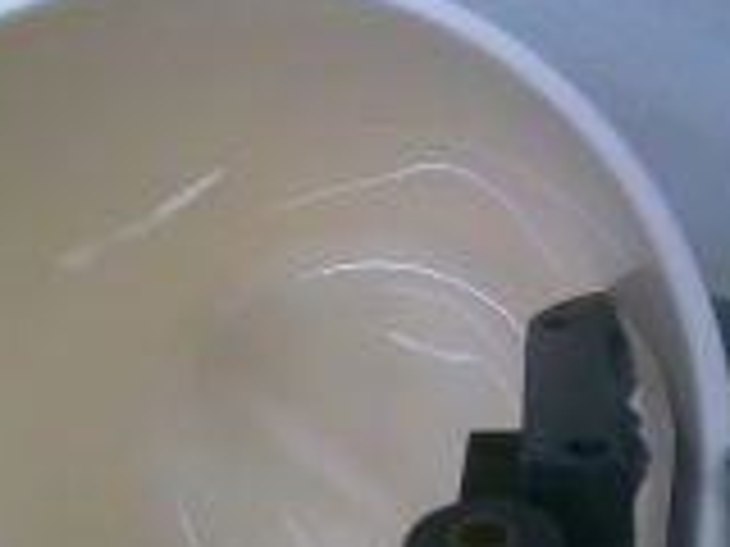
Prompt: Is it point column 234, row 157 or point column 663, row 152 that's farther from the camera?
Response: Point column 663, row 152.

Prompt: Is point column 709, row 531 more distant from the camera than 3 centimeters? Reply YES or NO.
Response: YES.

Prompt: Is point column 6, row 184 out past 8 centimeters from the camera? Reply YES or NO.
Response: YES.

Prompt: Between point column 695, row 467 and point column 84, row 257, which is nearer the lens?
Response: Point column 695, row 467.

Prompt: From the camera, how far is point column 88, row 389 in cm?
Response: 17.1 centimeters.

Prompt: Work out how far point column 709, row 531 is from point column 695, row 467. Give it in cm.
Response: 0.6 centimeters.

